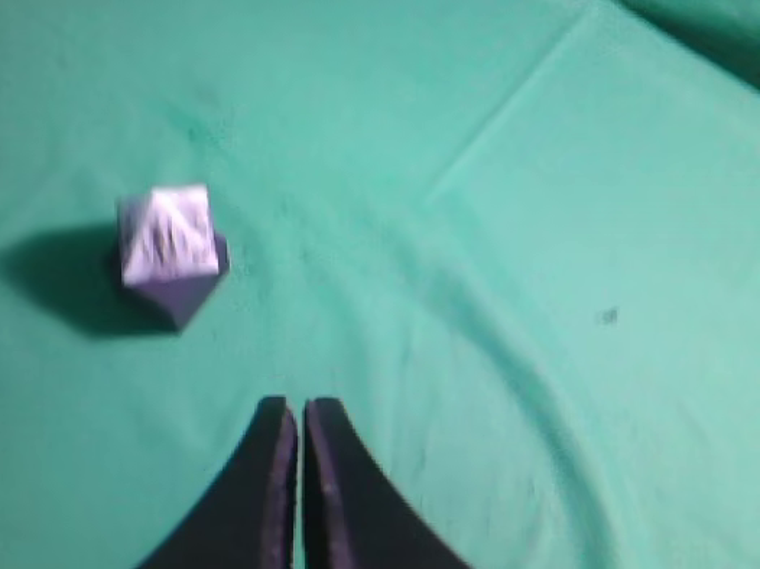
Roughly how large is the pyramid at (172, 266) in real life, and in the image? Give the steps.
Physical size ≈ 9.6 cm
Endpoints: (169, 187), (176, 329)
Size in pixels = √((176 − 169)² + (329 − 187)²) = 142 px
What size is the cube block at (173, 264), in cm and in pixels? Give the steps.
Physical size ≈ 9.6 cm
Endpoints: (170, 187), (177, 329)
Size in pixels = √((177 − 170)² + (329 − 187)²) = 142 px
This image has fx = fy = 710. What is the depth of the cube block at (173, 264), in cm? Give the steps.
Depth = focal length × physical size ÷ size in pixels = 710 × 9.6 ÷ 142 = 48.0 cm
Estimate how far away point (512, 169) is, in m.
0.559
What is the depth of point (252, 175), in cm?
54.2
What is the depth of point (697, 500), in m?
0.470
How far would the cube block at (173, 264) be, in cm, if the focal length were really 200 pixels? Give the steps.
Depth = focal length × physical size ÷ size in pixels = 200 × 9.6 ÷ 142 = 13.5 cm
